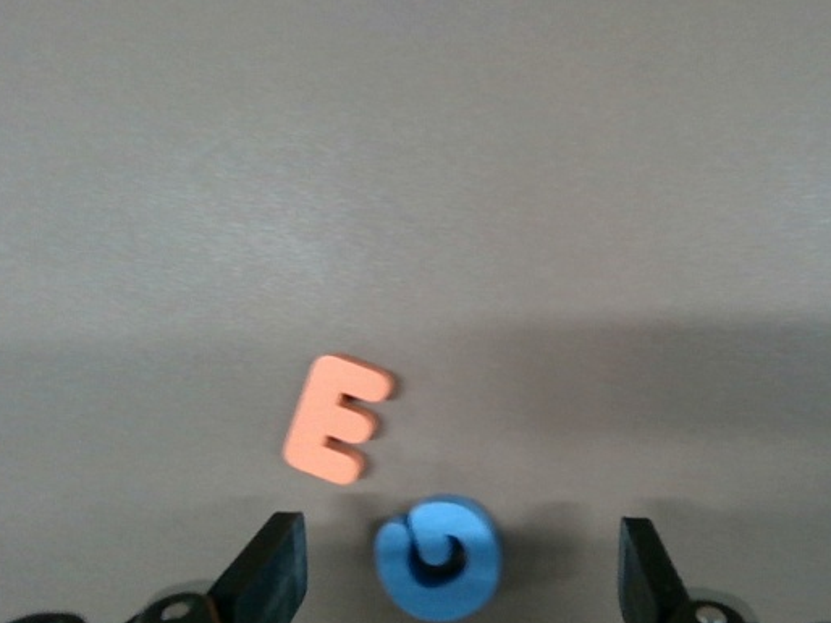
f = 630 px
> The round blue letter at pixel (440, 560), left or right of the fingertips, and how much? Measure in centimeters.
Left: 0.6 centimeters
